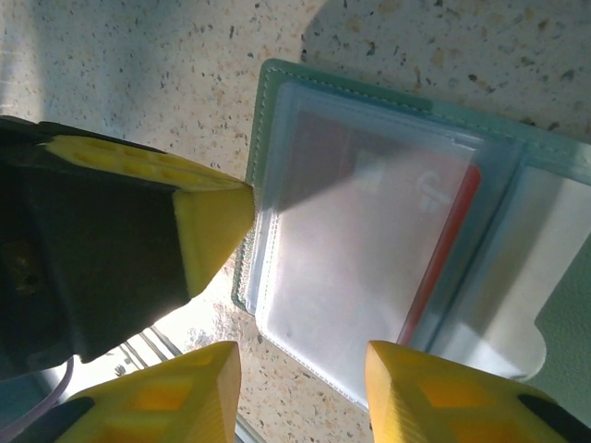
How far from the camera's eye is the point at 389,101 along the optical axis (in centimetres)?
10.3

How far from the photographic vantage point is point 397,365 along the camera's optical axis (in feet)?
0.24

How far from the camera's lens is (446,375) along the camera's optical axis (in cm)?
7.0

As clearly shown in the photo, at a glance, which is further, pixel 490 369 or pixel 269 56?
pixel 269 56

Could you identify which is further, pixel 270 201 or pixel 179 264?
pixel 270 201

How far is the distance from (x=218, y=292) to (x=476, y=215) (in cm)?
13.3

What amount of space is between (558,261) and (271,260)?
0.286ft

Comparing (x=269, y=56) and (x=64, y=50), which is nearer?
(x=269, y=56)

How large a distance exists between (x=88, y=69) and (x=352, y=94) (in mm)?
179

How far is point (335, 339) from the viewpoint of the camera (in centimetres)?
12.4

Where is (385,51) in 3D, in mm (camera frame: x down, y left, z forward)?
(-49, -25, 100)

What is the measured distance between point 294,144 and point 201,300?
0.12 meters

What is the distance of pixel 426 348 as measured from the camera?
0.11m

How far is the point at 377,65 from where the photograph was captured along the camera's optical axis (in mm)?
103

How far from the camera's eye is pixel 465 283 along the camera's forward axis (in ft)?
0.32

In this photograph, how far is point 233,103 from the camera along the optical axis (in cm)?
14.3

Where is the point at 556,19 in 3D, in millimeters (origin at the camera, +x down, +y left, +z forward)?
(-44, -55, 76)

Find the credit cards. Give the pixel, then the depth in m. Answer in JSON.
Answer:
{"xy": [443, 257], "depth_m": 0.094}
